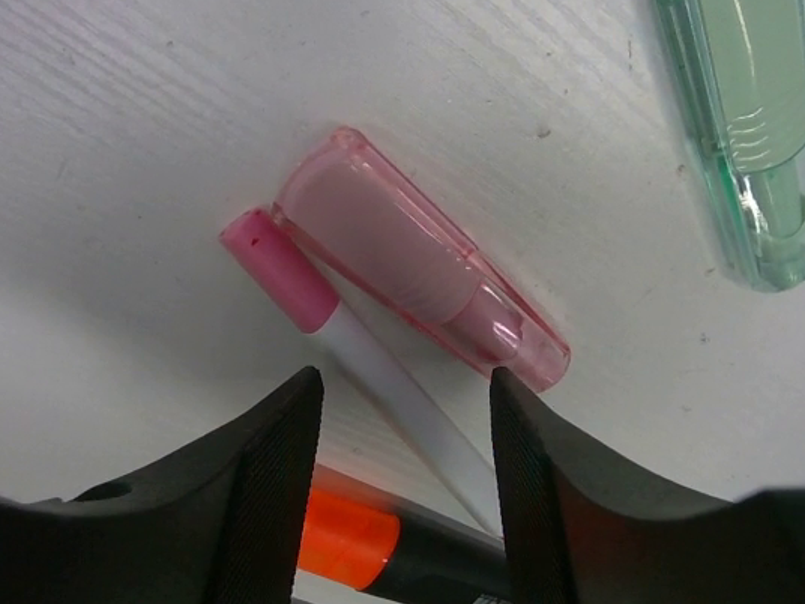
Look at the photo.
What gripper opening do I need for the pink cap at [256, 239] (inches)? 0.5
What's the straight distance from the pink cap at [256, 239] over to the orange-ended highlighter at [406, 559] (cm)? 9.9
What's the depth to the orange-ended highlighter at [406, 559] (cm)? 16.6
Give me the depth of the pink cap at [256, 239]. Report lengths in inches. 5.1
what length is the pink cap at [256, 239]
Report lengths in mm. 30
